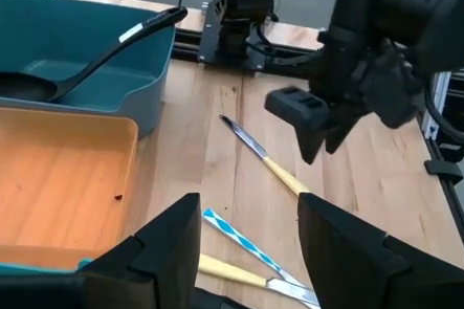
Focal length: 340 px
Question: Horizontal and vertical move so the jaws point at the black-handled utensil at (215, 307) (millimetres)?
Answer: left: 16; down: 228

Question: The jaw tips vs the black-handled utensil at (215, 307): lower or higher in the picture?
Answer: higher

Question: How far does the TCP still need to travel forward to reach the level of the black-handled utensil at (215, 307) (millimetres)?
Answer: 190

